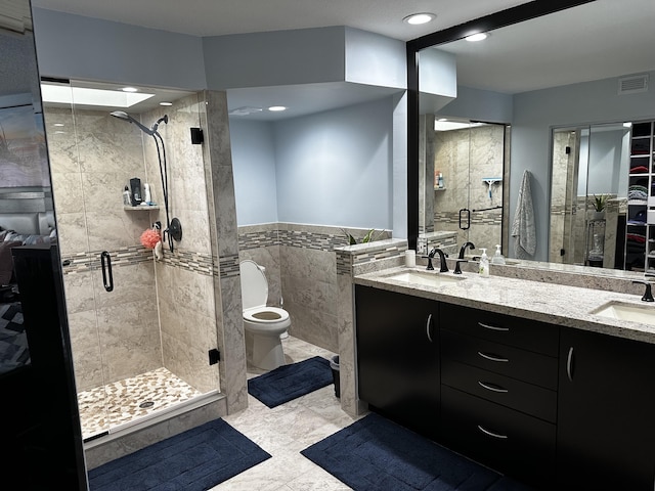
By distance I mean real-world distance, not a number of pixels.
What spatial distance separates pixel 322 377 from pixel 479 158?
2.01m

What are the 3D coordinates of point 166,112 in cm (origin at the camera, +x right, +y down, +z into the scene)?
(-111, -92, 307)

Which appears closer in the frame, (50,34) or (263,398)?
(50,34)

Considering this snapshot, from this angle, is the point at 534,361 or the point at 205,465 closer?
the point at 534,361

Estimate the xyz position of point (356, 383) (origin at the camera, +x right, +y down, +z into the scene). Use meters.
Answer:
(0.19, 0.91, 2.93)

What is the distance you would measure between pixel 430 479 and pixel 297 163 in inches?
110

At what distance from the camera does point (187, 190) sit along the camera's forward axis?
10.1 ft

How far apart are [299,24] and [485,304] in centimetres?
184

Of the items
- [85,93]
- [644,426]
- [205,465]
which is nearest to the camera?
[644,426]

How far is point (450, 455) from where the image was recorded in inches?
96.8

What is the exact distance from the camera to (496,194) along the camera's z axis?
271 cm

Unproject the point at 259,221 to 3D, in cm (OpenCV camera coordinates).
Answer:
(-66, -23, 428)

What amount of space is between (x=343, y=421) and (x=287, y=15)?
2.45 m

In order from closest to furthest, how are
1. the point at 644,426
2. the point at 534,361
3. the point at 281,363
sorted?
the point at 644,426 < the point at 534,361 < the point at 281,363

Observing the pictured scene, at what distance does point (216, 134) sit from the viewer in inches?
110

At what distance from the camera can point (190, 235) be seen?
3.14m

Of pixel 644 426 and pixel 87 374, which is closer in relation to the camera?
pixel 644 426

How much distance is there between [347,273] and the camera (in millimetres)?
2830

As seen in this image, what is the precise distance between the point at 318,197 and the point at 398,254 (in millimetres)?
1149

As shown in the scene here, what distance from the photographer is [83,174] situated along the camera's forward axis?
3211 millimetres

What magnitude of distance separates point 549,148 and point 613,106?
1.19 feet

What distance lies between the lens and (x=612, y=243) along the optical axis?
2.28 m

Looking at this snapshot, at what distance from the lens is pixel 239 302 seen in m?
3.02
